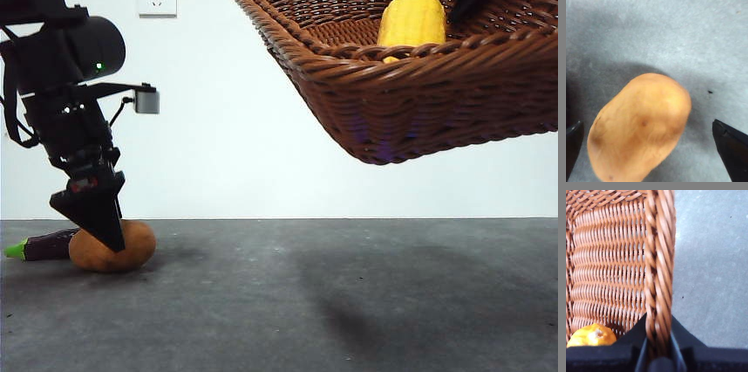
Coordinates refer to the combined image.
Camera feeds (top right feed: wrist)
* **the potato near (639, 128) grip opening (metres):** 0.056
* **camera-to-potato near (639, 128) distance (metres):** 0.124
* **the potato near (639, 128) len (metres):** 0.089
